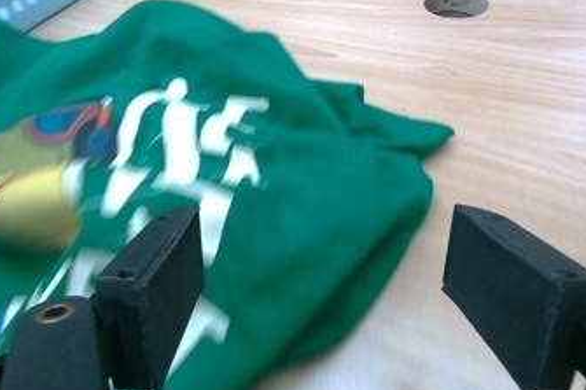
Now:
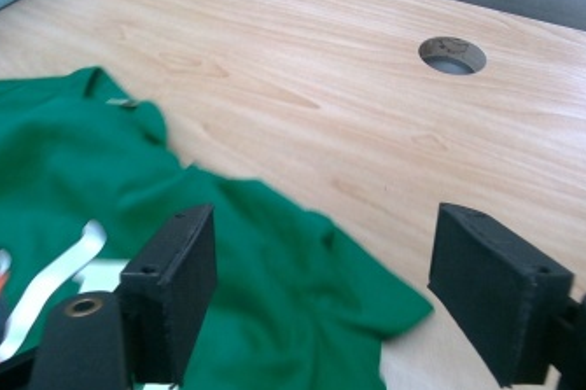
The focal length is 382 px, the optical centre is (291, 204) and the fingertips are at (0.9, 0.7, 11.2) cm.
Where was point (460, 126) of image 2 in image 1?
[468, 56]
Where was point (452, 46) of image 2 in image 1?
out of view
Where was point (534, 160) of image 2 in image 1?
[542, 74]
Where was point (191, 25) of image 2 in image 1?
[215, 8]
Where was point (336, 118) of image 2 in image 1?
[353, 62]
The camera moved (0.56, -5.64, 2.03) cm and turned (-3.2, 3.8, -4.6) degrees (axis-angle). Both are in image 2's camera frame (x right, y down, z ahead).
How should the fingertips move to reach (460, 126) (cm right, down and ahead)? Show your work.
In image 1: (468, 56)
Lens distortion: small
Corrected for the turn = (468, 56) rotated by (3.2, -3.8, 4.6) degrees = (454, 49)
Shift in y = 49 - 126 = -77 px
Pixels from centre = 49 - 204 = -155 px
Depth = (focal length × move down - pixels from centre × move ahead) / shift = (382 × (-5.64) - (-155) × 2.03) / (-77) = (-2154.48 - (-314.65)) / (-77) = -1839.83 / (-77) = 23.9 cm
Right of the camera = (x - centre x) × depth / focal length = (460 - 291) × 23.9 / 382 = 10.6 cm
Down from the camera = (y - centre y) × depth / focal length = (126 - 204) × 23.9 / 382 = -4.9 cm
From the fingertips = (right, down, depth) - fingertips = (10.6, -4.9, 23.9) - (0.9, 0.7, 11.2) = (9.7, -5.6, 12.7) cm
Would the fingertips close on that exact spot? no
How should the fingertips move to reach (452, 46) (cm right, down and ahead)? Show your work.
In image 1: out of view, so can't triangulate
Depth by eye ≈ 29.0 cm
Right of the camera = (x - centre x) × depth / focal length = (452 - 291) × 29.0 / 382 = 12.2 cm
Down from the camera = (y - centre y) × depth / focal length = (46 - 204) × 29.0 / 382 = -12.0 cm
From the fingertips = (right, down, depth) - fingertips = (12.2, -12.0, 29.0) - (0.9, 0.7, 11.2) = (11.3, -12.7, 17.8) cm
Would the fingertips close on that exact spot? no
